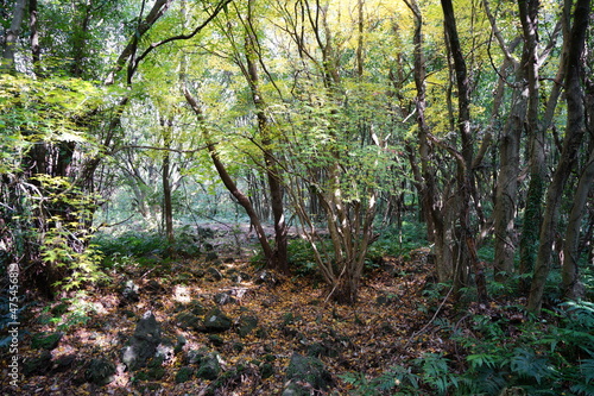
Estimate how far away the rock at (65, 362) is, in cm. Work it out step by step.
Edges: (51, 364), (74, 360)
Actual size ≈ 28.0 cm
Size in the image = sqrt((74 - 51)^2 + (364 - 360)^2) = 23 px
Focal length ≈ 320 px
Distance from the camera = focal length * actual size / size in the image = 320 * 28.0 / 23 = 389.6 cm
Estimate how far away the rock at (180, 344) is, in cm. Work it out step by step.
Edges: (180, 334), (178, 352)
Actual size ≈ 25.8 cm
Size in the image = sqrt((180 - 178)^2 + (352 - 334)^2) = 18 px
Distance from the camera = focal length * actual size / size in the image = 320 * 25.8 / 18 = 458.7 cm
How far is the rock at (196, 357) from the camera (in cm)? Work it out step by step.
Edges: (186, 356), (204, 356)
Actual size ≈ 24.1 cm
Size in the image = 204 - 186 = 18 px
Distance from the camera = focal length * actual size / size in the image = 320 * 24.1 / 18 = 428.4 cm
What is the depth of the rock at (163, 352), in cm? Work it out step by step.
Edges: (155, 353), (174, 353)
Actual size ≈ 26.8 cm
Size in the image = 174 - 155 = 19 px
Distance from the camera = focal length * actual size / size in the image = 320 * 26.8 / 19 = 451.4 cm
